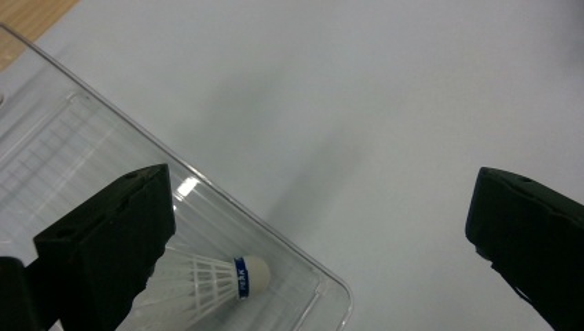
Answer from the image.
[request] I'm trying to figure out if the white shuttlecock located at [207, 283] or the point at [543, 122] is closer to the camera. Which?
[reply] white shuttlecock located at [207, 283]
[request] What's the spatial distance between the point at [116, 126] and the white shuttlecock located at [207, 283], in millimetres? Roughly is fine. Digits only.
[reply] 148
[request] If I drew a straight line from the point at [218, 39] to the point at [526, 19], how long would it be, in millimetres? Roughly is fine. Digits only.
[reply] 282
